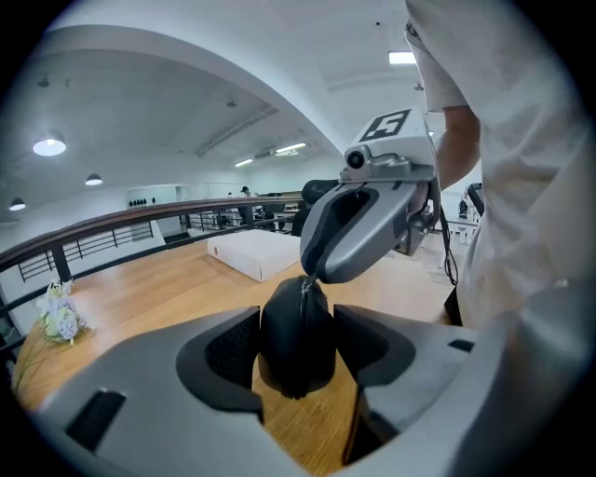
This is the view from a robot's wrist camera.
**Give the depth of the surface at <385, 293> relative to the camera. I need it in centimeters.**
27.0 centimeters

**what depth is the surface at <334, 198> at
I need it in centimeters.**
13.5 centimeters

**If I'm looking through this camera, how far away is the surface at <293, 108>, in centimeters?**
139.2 centimeters

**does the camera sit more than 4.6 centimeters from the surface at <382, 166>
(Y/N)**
Y

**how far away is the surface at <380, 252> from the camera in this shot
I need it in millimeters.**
88 millimeters

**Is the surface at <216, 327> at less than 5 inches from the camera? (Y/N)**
Y

